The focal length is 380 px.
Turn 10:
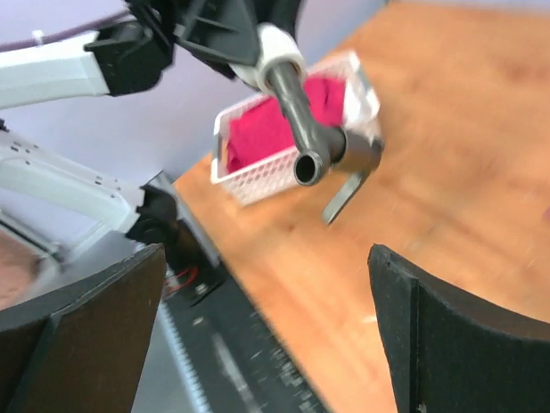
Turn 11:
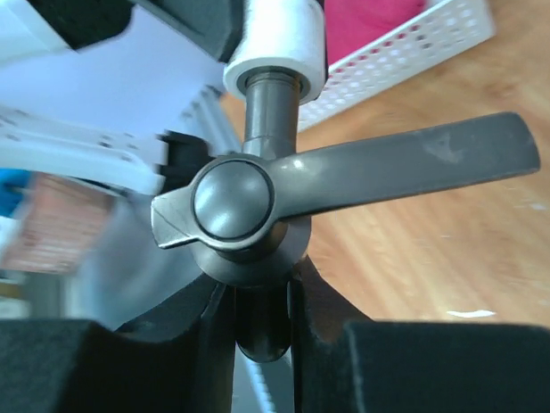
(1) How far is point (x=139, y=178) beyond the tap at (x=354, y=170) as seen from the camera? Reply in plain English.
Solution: 0.36 meters behind.
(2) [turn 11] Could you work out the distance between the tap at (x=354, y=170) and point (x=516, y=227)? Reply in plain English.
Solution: Somewhere around 0.30 meters.
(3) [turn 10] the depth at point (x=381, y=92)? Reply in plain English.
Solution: That's 0.71 meters.
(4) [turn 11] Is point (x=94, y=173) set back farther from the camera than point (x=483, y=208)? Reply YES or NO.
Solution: YES
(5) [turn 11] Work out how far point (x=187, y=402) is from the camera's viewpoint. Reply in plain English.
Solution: 0.06 meters.
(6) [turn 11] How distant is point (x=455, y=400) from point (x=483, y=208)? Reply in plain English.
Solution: About 0.36 meters apart.
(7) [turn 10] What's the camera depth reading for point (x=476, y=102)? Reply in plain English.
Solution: Depth: 0.59 meters.
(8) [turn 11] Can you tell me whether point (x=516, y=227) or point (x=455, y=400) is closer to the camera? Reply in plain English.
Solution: I'd say point (x=455, y=400).
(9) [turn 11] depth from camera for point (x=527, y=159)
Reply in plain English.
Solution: Looks like 0.08 meters.
